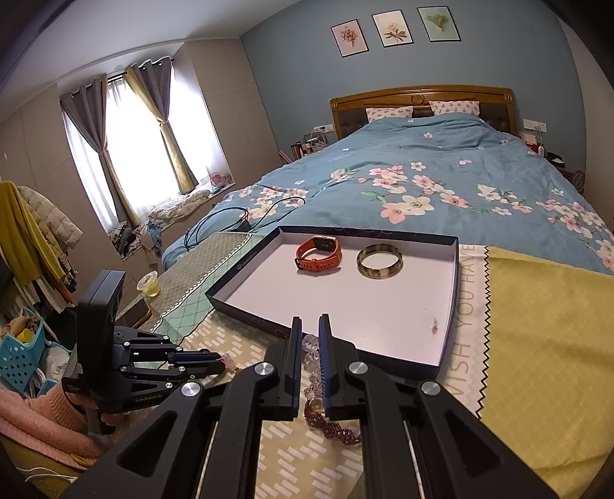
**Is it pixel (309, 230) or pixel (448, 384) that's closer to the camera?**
Pixel (448, 384).

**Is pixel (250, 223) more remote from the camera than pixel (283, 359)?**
Yes.

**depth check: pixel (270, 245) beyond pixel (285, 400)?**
Yes.

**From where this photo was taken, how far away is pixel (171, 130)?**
194.0cm.

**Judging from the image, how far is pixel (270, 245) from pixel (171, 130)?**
254.0cm.

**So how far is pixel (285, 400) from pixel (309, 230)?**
33.8cm.

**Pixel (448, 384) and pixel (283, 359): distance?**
15.8cm.

